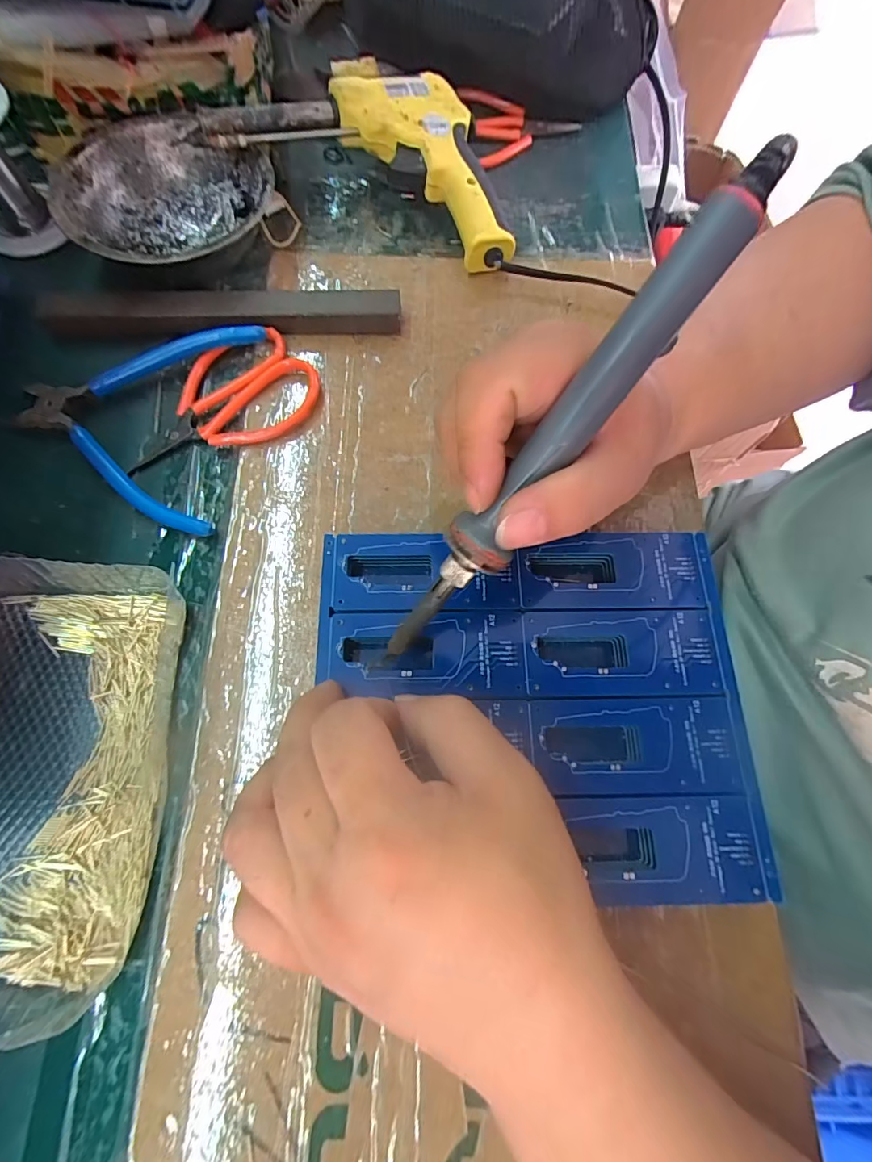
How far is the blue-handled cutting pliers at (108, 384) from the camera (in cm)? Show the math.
Edge pixels: (17, 423), (265, 330)
Actual size across the line of sight ≈ 15.0 cm
Size in pixels = √((265 − 17)² + (423 − 330)²) = 265 px
Focal length ≈ 480 px
Distance = focal length × actual size ÷ size in pixels = 480 × 15.0 ÷ 265 = 27.2 cm
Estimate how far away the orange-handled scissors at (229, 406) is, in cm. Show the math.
Edge pixels: (130, 471), (320, 396)
Actual size across the line of sight ≈ 11.9 cm
Size in pixels = √((320 − 130)² + (471 − 396)²) = 204 px
Distance = focal length × actual size ÷ size in pixels = 480 × 11.9 ÷ 204 = 28.0 cm
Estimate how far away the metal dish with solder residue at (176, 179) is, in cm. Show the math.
Edge pixels: (48, 207), (274, 173)
Actual size across the line of sight ≈ 14.7 cm
Size in pixels = √((274 − 48)² + (207 − 173)²) = 229 px
Distance = focal length × actual size ÷ size in pixels = 480 × 14.7 ÷ 229 = 30.8 cm
